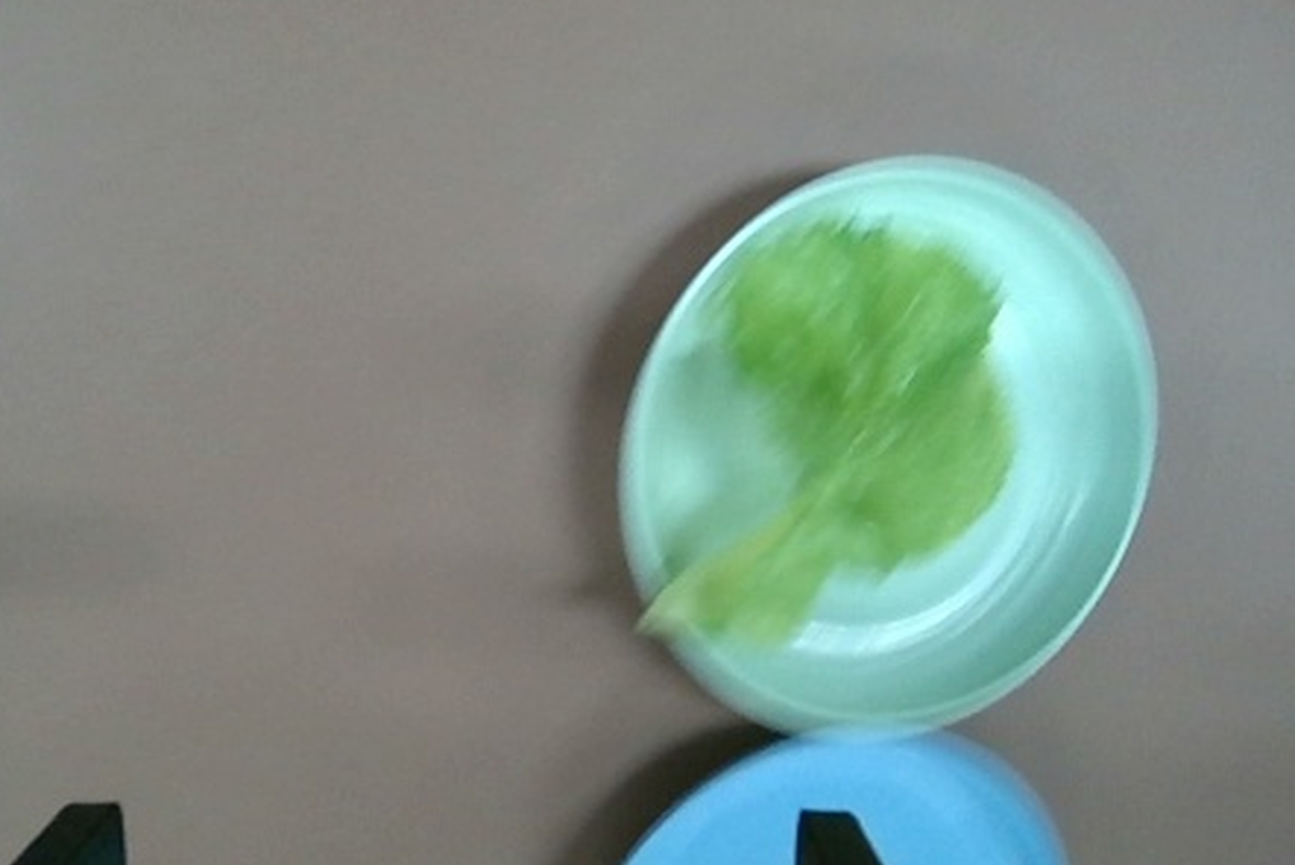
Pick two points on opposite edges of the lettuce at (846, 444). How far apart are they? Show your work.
True size ~ 12.8 cm
Edges: (816, 597), (888, 235)
Apparent size = sqrt((888 - 816)**2 + (597 - 235)**2) = 369 px
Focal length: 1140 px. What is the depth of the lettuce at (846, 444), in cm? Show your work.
Depth = focal length * true size / apparent size = 1140 * 12.8 / 369 = 39.5 cm
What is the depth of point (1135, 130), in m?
0.41
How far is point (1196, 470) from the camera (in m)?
0.44
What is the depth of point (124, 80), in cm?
34.0
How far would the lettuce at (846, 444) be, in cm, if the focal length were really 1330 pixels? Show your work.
Depth = focal length * true size / apparent size = 1330 * 12.8 / 369 = 46.1 cm
